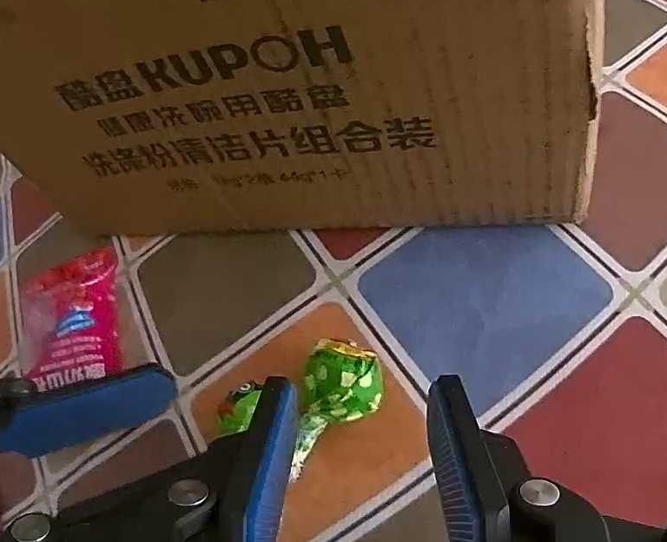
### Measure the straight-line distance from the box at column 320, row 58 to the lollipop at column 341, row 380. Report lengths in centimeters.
About 8.7 centimeters apart.

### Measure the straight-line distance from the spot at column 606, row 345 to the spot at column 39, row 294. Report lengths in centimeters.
About 22.4 centimeters apart.

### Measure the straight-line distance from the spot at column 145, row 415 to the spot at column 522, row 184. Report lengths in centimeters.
About 13.8 centimeters apart.

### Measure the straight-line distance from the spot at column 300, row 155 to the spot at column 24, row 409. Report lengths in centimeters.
About 11.4 centimeters apart.

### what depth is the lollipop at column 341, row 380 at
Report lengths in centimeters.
14.9 centimeters, roughly.

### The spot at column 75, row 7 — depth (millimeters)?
124 millimeters.

